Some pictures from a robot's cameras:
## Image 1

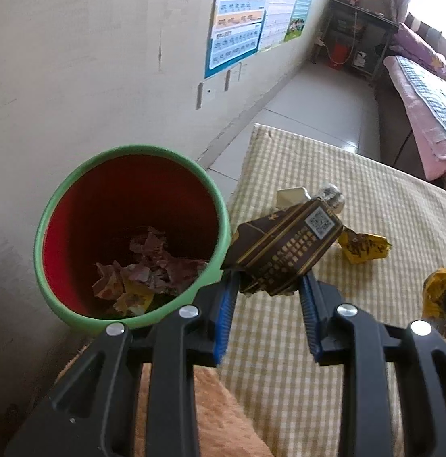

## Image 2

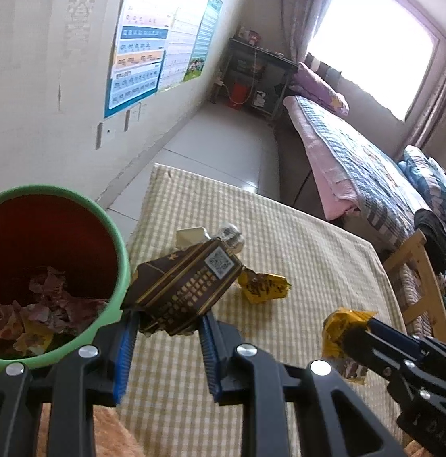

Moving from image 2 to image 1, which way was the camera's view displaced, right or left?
Left
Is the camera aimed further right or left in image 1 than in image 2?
Left
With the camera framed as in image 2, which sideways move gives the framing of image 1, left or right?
Left
